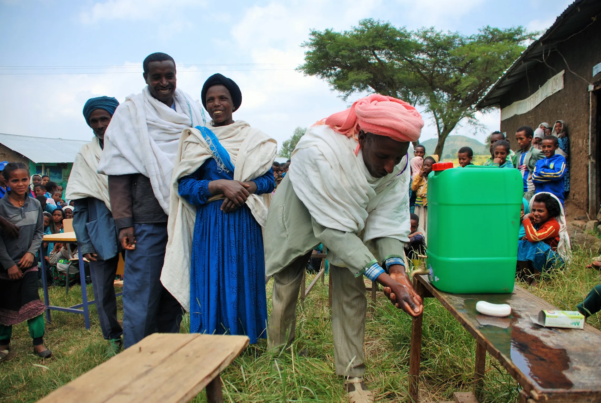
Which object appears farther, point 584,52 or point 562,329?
point 584,52

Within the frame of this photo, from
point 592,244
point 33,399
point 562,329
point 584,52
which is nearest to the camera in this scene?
point 562,329

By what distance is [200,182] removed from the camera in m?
2.22

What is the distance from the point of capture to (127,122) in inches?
93.9

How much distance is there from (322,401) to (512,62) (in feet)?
60.1

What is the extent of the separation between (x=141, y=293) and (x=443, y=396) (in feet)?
6.01

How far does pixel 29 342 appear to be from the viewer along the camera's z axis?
3326 millimetres

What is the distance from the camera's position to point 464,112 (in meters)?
17.6

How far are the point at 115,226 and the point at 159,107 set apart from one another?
0.89m

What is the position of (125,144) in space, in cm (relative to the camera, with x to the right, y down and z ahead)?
(-104, -34, 235)

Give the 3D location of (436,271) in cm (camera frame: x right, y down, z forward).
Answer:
(62, 32, 180)

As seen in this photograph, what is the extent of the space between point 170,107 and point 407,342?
2.21 m

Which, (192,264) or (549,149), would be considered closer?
(192,264)

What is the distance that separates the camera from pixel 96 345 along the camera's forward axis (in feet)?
9.63

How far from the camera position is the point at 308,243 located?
6.66ft

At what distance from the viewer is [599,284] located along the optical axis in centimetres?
286

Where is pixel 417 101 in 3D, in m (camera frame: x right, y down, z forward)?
(5.60, -4.76, 18.77)

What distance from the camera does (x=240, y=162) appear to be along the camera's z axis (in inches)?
90.0

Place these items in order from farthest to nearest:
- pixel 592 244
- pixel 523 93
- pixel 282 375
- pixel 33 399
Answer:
pixel 523 93 > pixel 592 244 > pixel 33 399 > pixel 282 375

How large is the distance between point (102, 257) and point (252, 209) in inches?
45.5

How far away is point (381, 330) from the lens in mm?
2951

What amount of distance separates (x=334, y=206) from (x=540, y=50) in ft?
22.3
